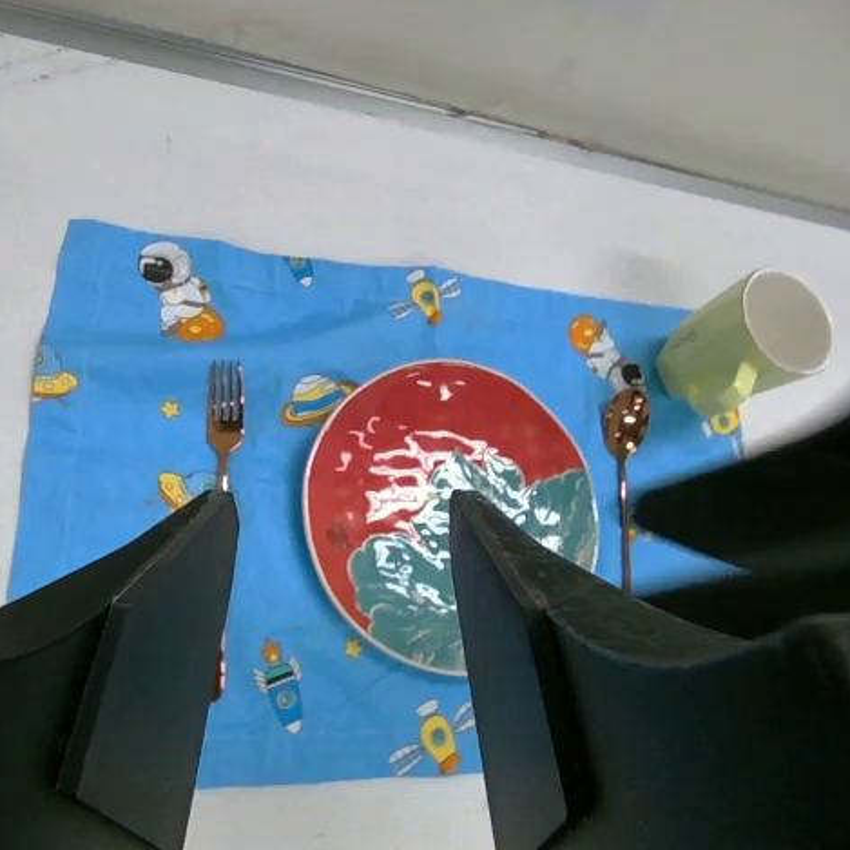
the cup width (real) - 7.6 cm
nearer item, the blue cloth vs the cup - the blue cloth
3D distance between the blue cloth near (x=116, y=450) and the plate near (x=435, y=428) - 21.5 cm
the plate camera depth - 50.5 cm
